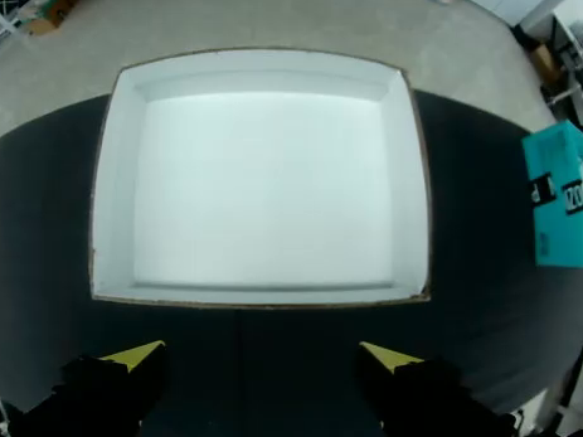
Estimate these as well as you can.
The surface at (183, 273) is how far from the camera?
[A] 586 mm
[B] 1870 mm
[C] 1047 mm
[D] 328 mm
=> D
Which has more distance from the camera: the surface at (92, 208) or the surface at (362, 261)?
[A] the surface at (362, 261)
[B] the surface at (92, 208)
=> A
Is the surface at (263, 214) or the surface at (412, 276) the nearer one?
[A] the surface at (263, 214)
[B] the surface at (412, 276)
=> B
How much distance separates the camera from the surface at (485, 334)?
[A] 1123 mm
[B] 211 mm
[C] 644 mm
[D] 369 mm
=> D
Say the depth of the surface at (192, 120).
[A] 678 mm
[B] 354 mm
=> B
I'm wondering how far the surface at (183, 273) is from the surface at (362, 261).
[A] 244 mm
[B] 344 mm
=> A
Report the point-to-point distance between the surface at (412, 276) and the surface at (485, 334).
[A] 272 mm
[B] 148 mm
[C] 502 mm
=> A
